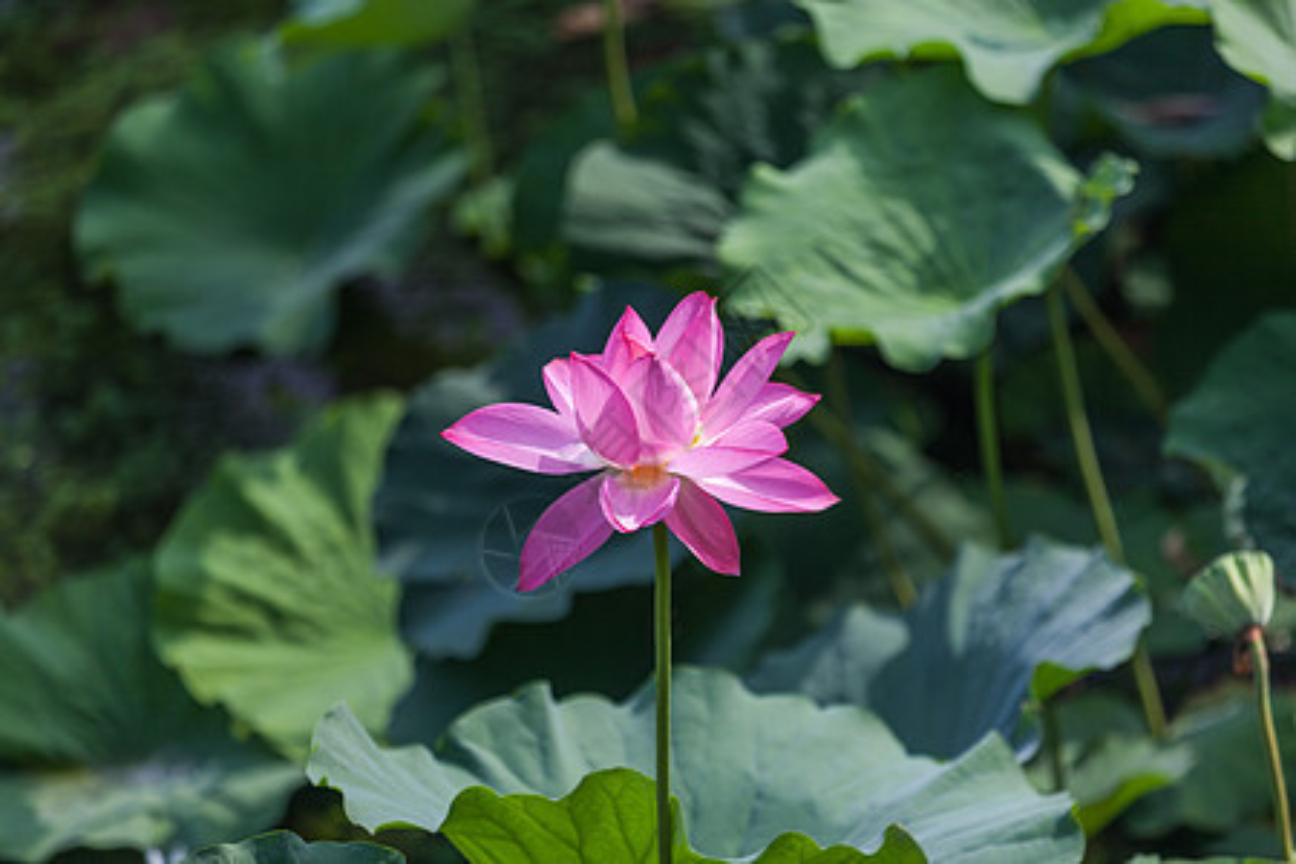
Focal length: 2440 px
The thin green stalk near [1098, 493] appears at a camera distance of 1.89 meters.
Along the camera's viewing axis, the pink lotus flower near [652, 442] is 1.19 meters out.
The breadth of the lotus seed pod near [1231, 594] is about 0.05 meters.
